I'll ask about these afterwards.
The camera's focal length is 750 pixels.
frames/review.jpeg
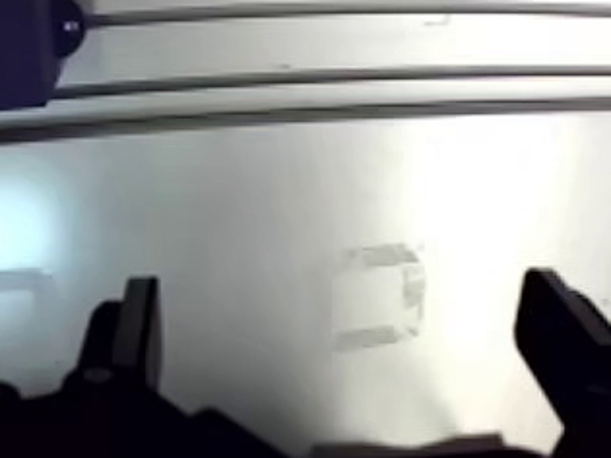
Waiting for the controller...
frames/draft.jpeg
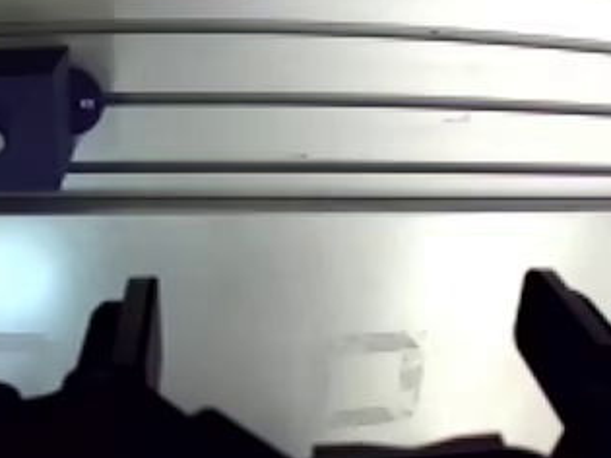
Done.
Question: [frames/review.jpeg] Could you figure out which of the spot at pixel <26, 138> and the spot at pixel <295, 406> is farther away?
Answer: the spot at pixel <295, 406>

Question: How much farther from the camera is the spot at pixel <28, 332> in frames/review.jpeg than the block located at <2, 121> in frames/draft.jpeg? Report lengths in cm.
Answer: 16.2 cm

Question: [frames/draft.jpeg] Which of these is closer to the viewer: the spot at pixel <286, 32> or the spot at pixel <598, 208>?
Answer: the spot at pixel <286, 32>

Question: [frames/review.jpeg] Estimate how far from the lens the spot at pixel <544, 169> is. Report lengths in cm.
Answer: 58.9 cm

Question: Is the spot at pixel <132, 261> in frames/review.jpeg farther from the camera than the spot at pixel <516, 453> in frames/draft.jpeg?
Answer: yes

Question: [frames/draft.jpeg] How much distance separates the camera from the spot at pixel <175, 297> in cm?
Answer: 55.7 cm

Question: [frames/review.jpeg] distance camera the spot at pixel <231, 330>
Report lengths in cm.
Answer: 60.6 cm

